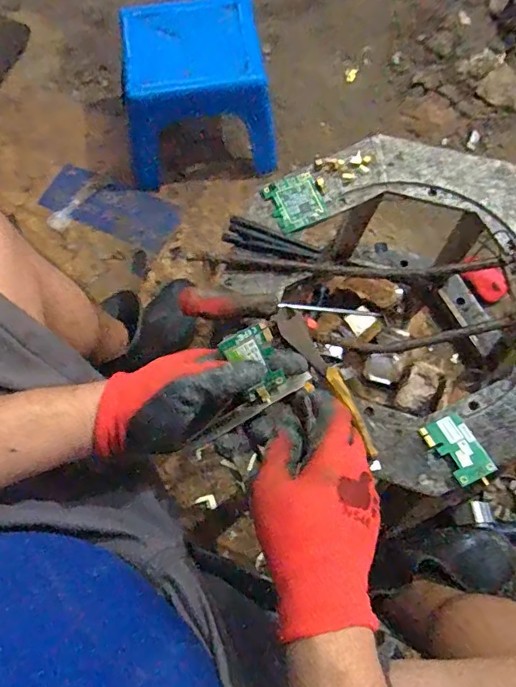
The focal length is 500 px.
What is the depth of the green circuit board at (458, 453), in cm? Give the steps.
Opposite edges: (435, 419), (480, 481)
Actual span across the view ≈ 7.4 cm
Apparent span = √((480 − 435)² + (481 − 419)²) = 77 px
Distance from the camera = focal length × actual span / apparent span = 500 × 7.4 / 77 = 48.1 cm
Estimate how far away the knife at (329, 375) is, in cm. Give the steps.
Opposite edges: (280, 311), (376, 453)
Actual span across the view ≈ 17.3 cm
Apparent span = √((376 − 280)² + (453 − 311)²) = 171 px
Distance from the camera = focal length × actual span / apparent span = 500 × 17.3 / 171 = 50.6 cm
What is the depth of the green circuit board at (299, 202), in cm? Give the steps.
Opposite edges: (272, 215), (323, 192)
Actual span across the view ≈ 6.6 cm
Apparent span = √((323 − 272)² + (215 − 192)²) = 56 px
Distance from the camera = focal length × actual span / apparent span = 500 × 6.6 / 56 = 58.9 cm
